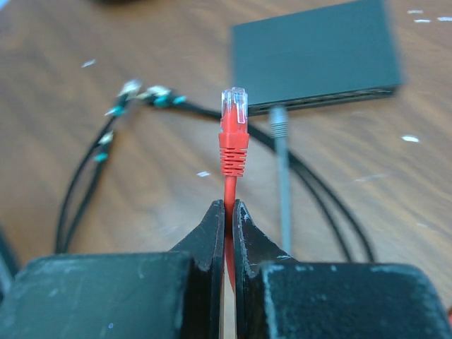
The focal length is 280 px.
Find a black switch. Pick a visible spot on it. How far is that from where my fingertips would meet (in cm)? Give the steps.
Where the fingertips would meet: pixel (229, 207), depth ≈ 14.9 cm
Black switch: pixel (314, 53), depth ≈ 27.3 cm
Forward = object depth − fingertip depth = 27.3 − 14.9 = 12.4 cm
Right of the fingertips ≈ 8.3 cm
Down from the fingertips ≈ -13.7 cm
Distance = √(forward² + right² + down²) = √(12.4² + 8.3² + (-13.7)²) = 20.3 cm
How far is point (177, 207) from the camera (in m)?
0.293
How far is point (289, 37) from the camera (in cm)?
28.4
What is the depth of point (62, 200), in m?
0.328
